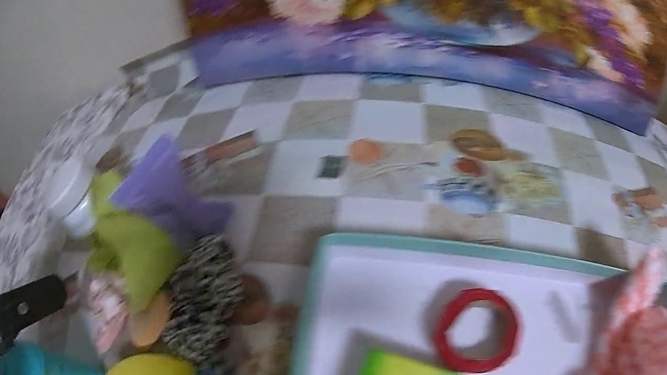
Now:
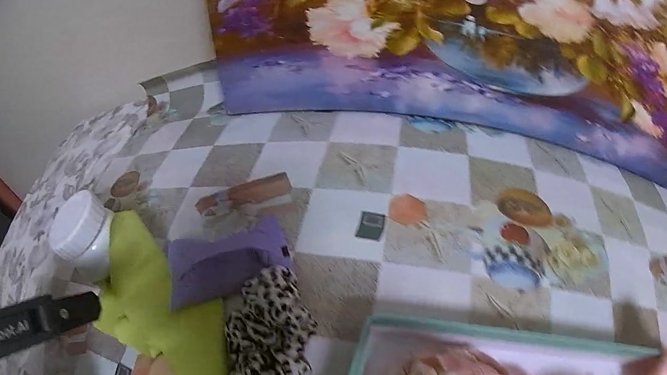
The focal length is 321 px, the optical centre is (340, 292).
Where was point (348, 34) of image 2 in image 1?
[308, 5]
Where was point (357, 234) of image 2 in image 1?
[319, 175]
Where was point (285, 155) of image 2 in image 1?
[255, 117]
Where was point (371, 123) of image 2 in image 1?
[333, 83]
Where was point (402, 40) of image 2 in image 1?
[357, 6]
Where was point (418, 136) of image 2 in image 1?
[376, 90]
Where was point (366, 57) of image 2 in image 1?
[325, 23]
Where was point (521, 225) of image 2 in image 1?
[475, 159]
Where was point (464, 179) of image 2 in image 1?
[419, 123]
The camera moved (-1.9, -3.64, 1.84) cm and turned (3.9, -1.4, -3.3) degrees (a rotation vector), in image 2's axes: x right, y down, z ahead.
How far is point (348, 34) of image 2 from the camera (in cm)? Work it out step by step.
Match in image 1: (308, 5)
Lens distortion: too large to triangulate
Estimated depth: about 23.2 cm
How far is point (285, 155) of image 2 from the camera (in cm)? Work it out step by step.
Match in image 1: (255, 117)
Lens distortion: too large to triangulate
Estimated depth: about 28.4 cm
